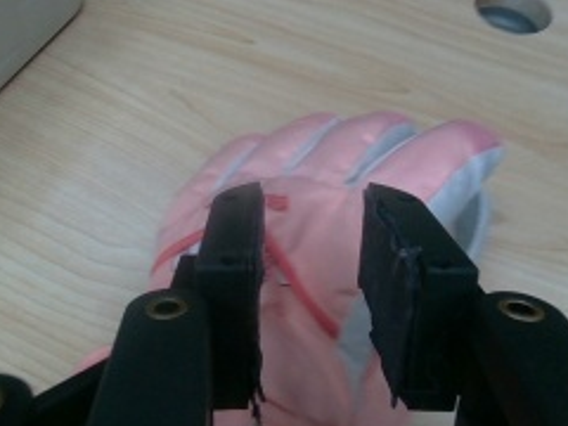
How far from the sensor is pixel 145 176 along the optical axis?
261mm

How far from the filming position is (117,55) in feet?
1.00

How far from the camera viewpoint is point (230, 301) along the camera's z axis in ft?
0.25

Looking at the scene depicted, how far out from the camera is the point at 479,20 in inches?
13.21

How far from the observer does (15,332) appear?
0.712 ft

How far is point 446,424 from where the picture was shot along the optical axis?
0.21 m

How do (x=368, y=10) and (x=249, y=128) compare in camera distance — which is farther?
(x=368, y=10)

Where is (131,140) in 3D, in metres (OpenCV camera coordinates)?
(-0.082, -0.039, 0.272)

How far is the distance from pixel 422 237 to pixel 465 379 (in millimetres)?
22

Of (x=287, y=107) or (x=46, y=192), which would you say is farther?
(x=287, y=107)

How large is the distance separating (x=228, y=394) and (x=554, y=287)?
0.21m

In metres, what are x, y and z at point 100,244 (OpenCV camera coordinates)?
(-0.087, 0.015, 0.240)

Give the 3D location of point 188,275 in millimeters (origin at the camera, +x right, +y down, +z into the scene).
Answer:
(-15, 10, 81)

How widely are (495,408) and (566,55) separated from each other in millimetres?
318

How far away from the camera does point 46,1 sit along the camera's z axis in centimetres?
28.7

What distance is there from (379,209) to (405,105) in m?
0.21

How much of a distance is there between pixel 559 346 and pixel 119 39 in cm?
31.0

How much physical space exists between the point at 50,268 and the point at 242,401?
18.4 centimetres

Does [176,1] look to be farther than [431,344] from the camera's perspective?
Yes

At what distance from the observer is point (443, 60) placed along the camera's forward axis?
12.39 inches

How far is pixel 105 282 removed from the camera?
0.23m

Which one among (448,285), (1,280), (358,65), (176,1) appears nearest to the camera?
(448,285)

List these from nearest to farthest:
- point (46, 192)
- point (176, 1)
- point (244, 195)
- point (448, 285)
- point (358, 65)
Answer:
point (448, 285), point (244, 195), point (46, 192), point (358, 65), point (176, 1)
